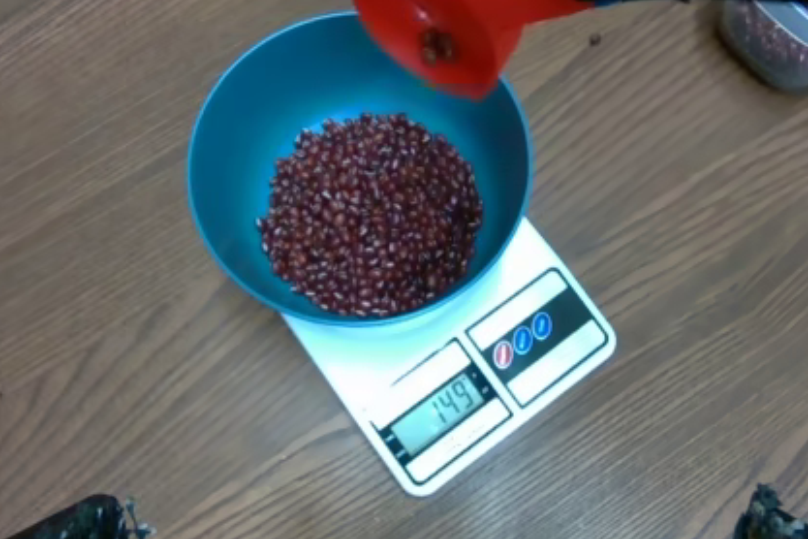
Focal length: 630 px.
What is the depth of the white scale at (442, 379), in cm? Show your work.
Real size ≈ 15.3 cm
Edge pixels: (348, 412), (561, 260)
Size in pixels = √((561 - 348)² + (412 - 260)²) = 262 px
Depth = focal length · real size / size in pixels = 630 · 15.3 / 262 = 36.8 cm
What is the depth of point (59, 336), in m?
0.383
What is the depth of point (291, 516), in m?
0.357
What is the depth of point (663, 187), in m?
0.412
